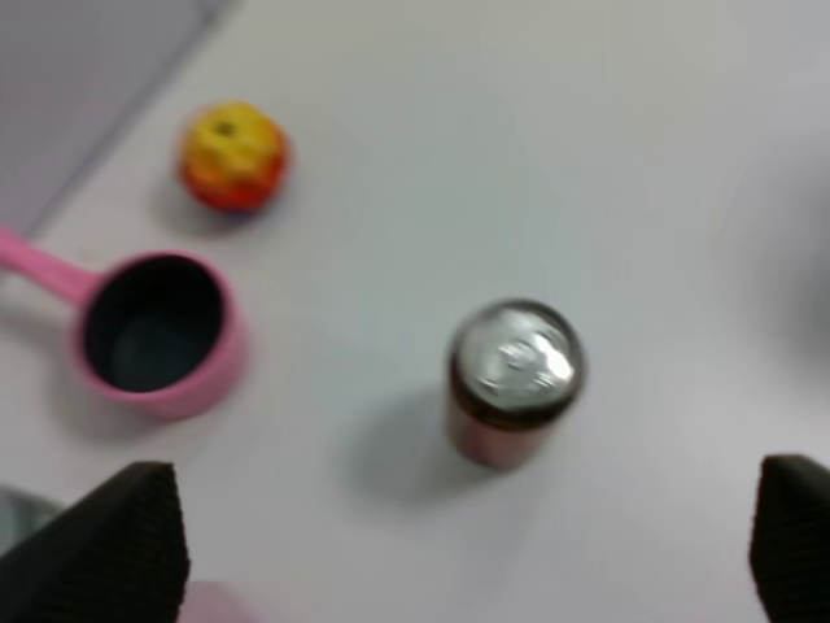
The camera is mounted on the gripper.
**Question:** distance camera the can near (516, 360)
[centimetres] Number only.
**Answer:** 34.9

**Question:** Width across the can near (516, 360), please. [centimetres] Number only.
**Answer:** 5.9

